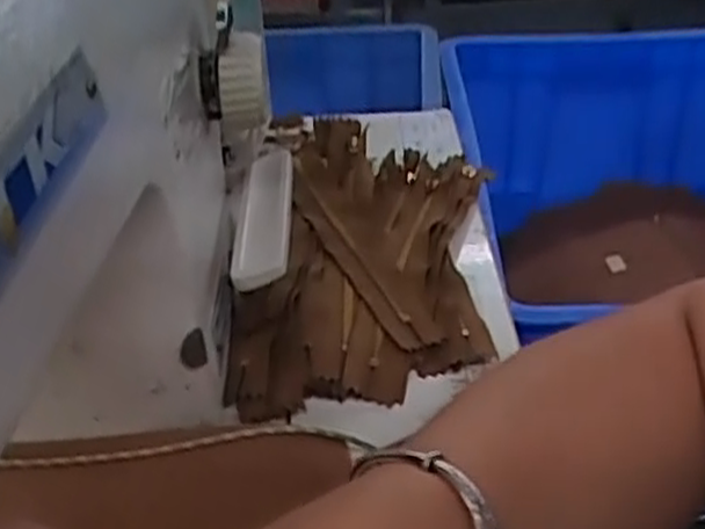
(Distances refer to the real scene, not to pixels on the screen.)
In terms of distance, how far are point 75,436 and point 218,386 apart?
0.066 m

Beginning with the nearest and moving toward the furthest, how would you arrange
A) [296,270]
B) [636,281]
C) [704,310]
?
1. [704,310]
2. [296,270]
3. [636,281]

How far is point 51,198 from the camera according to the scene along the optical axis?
0.206 meters

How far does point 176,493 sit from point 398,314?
141 millimetres

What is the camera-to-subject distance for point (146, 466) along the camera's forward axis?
354mm

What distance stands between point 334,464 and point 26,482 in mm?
122

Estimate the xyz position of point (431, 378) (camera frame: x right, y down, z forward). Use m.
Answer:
(0.037, 0.054, 0.417)

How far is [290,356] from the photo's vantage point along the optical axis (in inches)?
15.97

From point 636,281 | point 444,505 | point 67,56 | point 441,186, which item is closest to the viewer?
point 67,56

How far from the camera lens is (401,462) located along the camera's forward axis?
10.77 inches

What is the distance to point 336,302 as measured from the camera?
43.4cm

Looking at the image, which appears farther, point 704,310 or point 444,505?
point 704,310

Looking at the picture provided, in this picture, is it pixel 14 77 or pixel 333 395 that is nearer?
pixel 14 77

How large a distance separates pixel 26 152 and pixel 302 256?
0.282 metres

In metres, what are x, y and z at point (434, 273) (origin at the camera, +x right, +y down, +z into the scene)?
(0.043, 0.005, 0.465)

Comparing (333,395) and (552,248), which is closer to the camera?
(333,395)

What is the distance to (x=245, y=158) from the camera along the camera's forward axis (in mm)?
475

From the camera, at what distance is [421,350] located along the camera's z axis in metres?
0.423

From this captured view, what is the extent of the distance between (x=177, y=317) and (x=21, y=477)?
0.090 m

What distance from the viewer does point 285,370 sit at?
1.320ft

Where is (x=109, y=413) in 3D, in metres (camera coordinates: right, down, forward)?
(-0.096, 0.059, 0.351)

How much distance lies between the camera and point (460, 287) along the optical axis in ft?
1.488

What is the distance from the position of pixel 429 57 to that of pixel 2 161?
2.618ft
